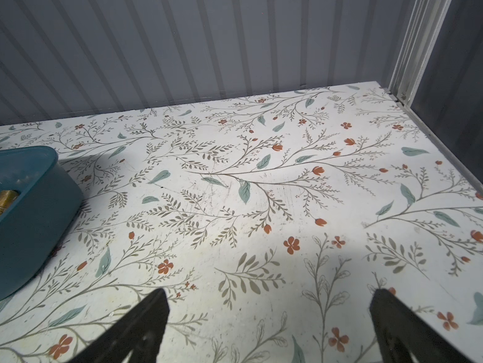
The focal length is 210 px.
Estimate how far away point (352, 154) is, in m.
0.291
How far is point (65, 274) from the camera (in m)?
0.212
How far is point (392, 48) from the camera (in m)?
0.390
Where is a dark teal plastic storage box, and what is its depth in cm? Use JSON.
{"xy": [29, 227], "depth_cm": 20.2}
